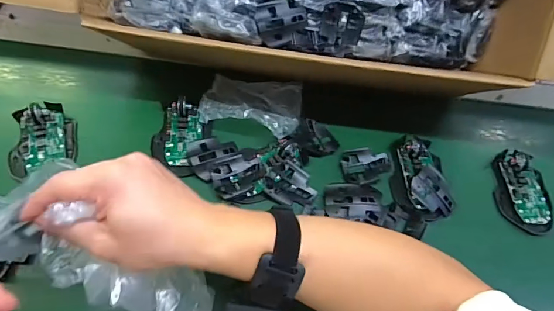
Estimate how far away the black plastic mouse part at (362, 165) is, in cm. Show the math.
Endpoints: (339, 165), (392, 165)
Physical size ≈ 7.0 cm
Size in the image = 392 - 339 = 53 px
Focal length ≈ 370 px
Distance from the camera = focal length * physical size / size in the image = 370 * 7.0 / 53 = 48.9 cm
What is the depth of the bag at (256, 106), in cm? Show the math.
Endpoints: (199, 101), (301, 112)
Physical size ≈ 13.9 cm
Size in the image = sqrt((301 - 199)^2 + (112 - 101)^2) = 103 px
Distance from the camera = focal length * physical size / size in the image = 370 * 13.9 / 103 = 49.9 cm
